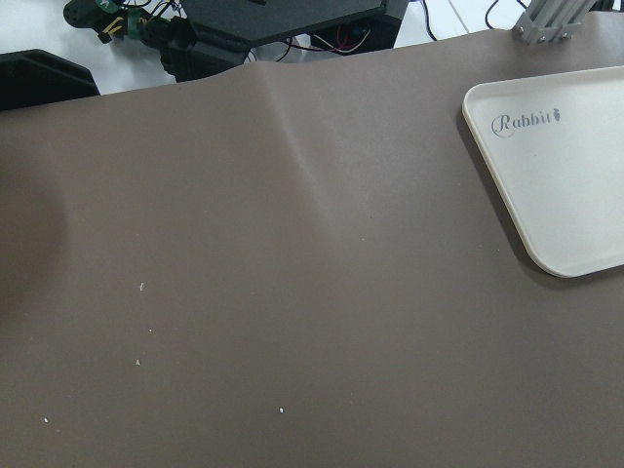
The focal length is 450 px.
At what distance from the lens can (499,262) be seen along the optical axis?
41.2 cm

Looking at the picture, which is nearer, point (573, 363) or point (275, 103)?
point (573, 363)

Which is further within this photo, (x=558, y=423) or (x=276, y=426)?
(x=558, y=423)

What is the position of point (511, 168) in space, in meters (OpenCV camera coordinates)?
(0.200, -0.069, 0.456)

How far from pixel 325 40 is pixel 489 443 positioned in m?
0.49

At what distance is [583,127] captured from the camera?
0.49 m

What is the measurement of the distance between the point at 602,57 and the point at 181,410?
597 mm

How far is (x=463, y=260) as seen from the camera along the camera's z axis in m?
0.41

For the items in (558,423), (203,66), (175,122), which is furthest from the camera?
(203,66)

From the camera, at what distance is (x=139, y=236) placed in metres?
0.38

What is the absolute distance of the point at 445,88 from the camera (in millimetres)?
491

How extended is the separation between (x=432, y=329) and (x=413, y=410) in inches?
2.67

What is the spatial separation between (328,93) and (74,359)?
0.34 meters

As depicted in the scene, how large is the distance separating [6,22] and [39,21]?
0.04 meters

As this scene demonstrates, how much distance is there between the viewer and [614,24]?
1.865 ft

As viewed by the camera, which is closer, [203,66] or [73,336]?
[73,336]

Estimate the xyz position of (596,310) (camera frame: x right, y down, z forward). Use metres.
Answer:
(0.253, 0.066, 0.403)

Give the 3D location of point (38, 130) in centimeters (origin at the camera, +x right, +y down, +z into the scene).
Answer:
(-25.1, -9.8, 41.4)

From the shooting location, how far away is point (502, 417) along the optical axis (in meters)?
0.36

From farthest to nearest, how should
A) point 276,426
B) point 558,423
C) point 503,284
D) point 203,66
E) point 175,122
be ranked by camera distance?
1. point 203,66
2. point 175,122
3. point 503,284
4. point 558,423
5. point 276,426

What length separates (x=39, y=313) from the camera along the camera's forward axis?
1.145 ft

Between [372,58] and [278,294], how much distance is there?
287 millimetres

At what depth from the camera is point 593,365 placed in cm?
38.2
